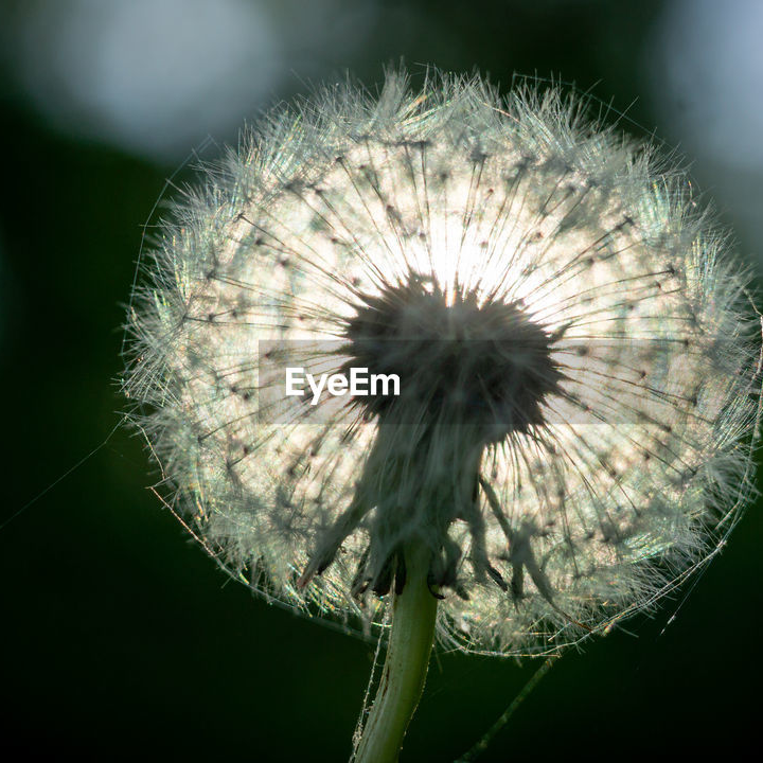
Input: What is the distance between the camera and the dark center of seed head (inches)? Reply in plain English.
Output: 3.1 in, roughly.
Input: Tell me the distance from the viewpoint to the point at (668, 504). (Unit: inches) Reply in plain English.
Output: Its depth is about 3.3 in.
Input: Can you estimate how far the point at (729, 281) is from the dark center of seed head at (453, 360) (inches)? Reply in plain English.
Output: I'd say 0.9 in.
